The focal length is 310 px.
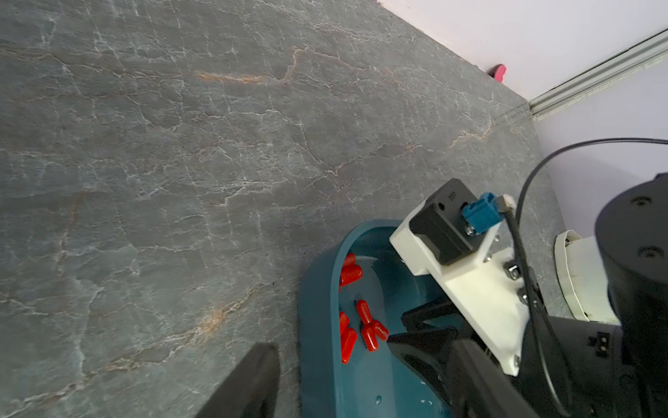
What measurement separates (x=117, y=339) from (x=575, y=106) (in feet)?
2.802

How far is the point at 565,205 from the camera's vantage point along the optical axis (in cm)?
63.7

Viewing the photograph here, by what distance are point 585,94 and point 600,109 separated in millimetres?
45

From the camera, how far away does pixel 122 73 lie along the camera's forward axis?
0.690ft

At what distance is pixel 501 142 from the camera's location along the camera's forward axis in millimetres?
524

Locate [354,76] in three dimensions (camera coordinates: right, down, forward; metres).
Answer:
(0.023, -0.139, 0.341)

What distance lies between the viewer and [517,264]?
15.9 cm

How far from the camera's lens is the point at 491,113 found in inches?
20.91

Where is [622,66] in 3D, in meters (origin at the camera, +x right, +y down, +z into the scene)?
(0.592, -0.273, 0.577)

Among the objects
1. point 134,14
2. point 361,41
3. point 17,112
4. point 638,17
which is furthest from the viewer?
point 638,17

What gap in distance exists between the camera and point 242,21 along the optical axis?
0.897ft

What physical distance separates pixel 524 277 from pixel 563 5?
53.8 centimetres

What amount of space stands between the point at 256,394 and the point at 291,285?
0.152 m

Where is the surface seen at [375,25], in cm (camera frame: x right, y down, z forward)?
(5.5, -22.4, 39.0)

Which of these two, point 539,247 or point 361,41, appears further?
point 539,247

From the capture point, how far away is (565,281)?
1.667 ft

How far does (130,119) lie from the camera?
0.208 metres

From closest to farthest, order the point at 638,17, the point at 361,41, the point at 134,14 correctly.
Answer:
1. the point at 134,14
2. the point at 361,41
3. the point at 638,17

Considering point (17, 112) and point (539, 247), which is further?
point (539, 247)

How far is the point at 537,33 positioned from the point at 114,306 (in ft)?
2.222

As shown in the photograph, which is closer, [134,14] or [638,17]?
[134,14]

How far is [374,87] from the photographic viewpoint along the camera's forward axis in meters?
0.358

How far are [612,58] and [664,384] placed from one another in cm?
76.0
